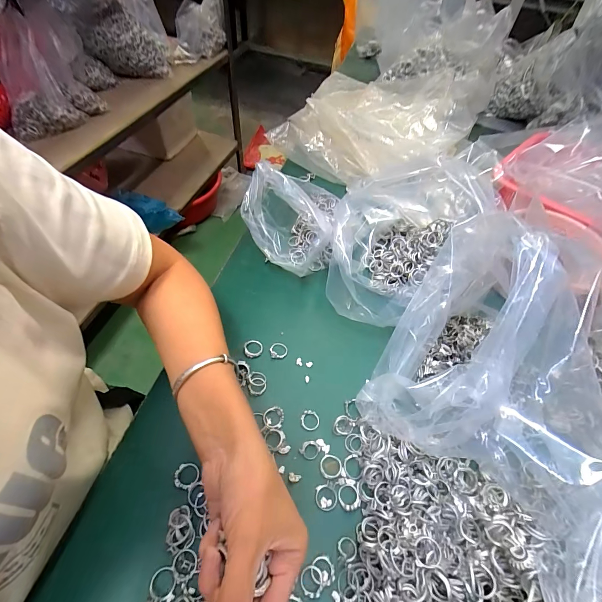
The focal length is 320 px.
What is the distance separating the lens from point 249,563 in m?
0.183

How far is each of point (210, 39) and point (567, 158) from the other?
113.2 cm

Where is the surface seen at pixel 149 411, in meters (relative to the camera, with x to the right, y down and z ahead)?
(-0.153, 0.112, 0.324)

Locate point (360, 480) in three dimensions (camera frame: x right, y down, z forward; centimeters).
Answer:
(5.9, 17.7, 31.6)

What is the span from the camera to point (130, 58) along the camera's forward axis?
39.11 inches

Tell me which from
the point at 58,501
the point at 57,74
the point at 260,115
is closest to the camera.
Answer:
the point at 58,501

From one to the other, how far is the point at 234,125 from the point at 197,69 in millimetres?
759

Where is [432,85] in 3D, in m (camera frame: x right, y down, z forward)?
(0.299, -0.491, 0.729)

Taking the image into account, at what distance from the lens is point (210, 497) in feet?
0.757

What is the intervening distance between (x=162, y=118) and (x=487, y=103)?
4.073 feet

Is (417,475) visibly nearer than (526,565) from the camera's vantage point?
No

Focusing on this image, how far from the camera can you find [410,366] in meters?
0.357

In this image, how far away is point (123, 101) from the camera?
3.319ft

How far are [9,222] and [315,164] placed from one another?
509mm

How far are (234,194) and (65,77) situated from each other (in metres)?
0.803

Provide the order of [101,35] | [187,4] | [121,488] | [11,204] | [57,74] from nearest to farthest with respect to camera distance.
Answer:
1. [11,204]
2. [121,488]
3. [57,74]
4. [101,35]
5. [187,4]

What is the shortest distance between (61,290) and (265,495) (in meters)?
0.205

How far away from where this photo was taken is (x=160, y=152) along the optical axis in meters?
1.477

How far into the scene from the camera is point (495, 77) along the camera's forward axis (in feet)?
2.577

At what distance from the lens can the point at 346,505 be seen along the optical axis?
0.996 feet

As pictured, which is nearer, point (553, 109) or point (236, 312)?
point (236, 312)

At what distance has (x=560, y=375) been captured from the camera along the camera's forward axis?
0.381m
